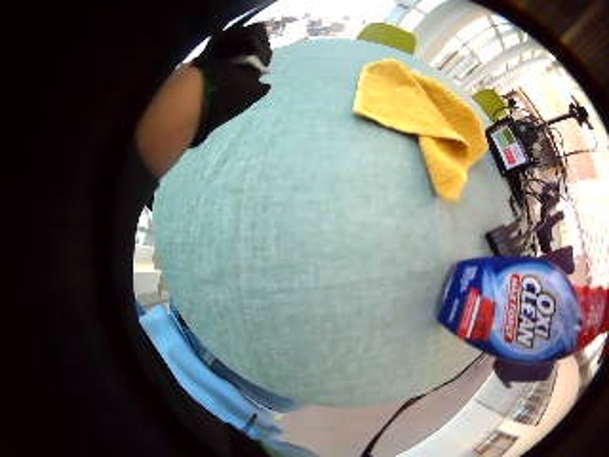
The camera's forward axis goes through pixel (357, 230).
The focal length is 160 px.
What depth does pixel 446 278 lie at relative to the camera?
15.5 cm

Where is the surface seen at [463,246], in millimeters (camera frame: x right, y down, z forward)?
(135, 21, 168)

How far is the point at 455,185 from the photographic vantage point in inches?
6.48

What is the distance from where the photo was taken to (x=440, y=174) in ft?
0.533

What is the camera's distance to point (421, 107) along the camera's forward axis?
0.168m

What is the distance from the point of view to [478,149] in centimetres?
18.6

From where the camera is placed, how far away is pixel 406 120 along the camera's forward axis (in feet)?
0.536

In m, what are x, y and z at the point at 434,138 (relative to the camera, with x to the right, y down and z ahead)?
(0.105, -0.125, 0.170)

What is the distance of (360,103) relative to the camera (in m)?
0.144

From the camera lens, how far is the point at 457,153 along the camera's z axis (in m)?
0.180

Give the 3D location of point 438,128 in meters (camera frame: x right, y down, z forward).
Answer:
(0.116, -0.145, 0.170)

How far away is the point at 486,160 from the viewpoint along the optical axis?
219mm
